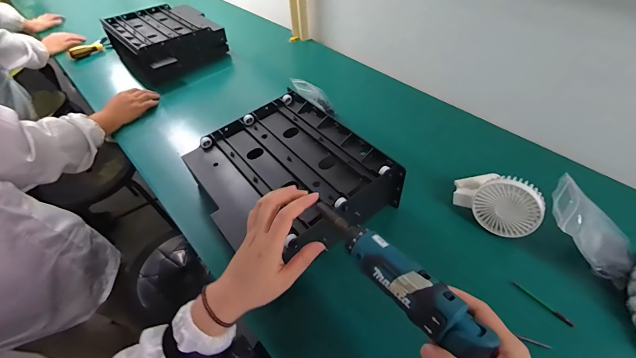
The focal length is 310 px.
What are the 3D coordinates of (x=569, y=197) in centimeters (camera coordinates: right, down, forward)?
(37.7, 2.8, 46.6)

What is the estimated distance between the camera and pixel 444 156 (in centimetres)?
76.0

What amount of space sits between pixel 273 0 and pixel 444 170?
162.6 cm

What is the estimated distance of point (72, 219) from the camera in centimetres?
84.7

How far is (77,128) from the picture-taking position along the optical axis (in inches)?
27.18

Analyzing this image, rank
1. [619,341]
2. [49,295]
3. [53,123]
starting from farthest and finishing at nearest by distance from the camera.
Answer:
[49,295], [53,123], [619,341]

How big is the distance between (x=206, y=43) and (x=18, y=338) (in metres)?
0.93

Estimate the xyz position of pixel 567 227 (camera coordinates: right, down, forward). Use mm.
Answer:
(369, 71, 459)

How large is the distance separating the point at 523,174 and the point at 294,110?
0.48m

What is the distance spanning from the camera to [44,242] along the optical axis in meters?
0.73

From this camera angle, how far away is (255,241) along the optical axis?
13.74 inches

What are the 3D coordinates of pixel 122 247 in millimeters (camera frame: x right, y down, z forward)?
(-1034, 364, 1647)

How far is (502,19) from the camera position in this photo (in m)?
0.70

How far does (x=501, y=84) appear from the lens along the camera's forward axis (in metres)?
0.70

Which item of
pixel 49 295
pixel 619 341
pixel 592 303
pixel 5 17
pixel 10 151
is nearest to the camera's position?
pixel 619 341

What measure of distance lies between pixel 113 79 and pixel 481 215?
52.18 inches

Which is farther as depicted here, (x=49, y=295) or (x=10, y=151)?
(x=49, y=295)

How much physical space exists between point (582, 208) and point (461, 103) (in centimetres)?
38.2

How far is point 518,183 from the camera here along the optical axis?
1.678 feet

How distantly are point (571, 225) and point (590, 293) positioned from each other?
0.14 m

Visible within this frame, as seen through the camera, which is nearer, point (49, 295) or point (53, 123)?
point (53, 123)

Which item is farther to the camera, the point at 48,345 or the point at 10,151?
the point at 48,345

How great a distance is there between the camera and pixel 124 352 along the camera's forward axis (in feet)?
1.24
